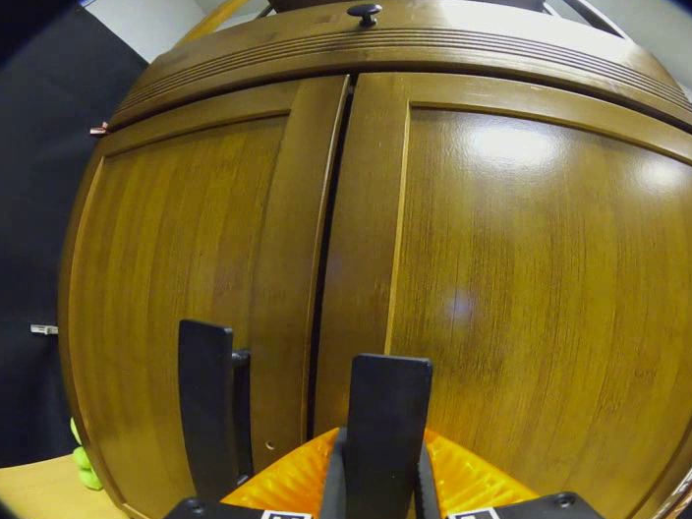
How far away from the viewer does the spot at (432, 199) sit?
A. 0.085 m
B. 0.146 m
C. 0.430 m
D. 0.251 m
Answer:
B
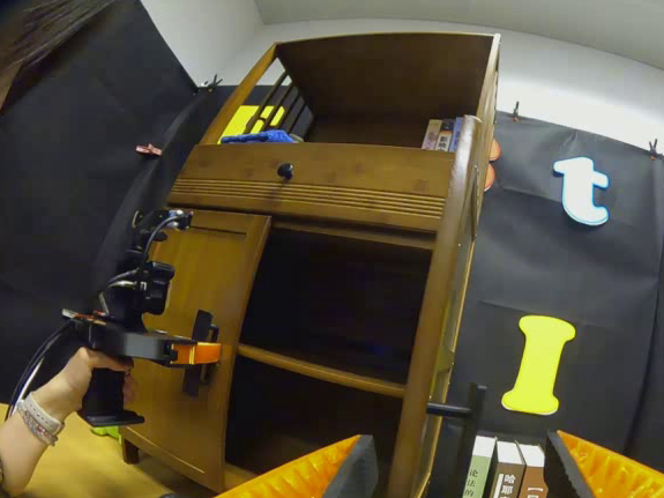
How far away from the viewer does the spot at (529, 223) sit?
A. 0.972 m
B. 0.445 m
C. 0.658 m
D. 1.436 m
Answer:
A
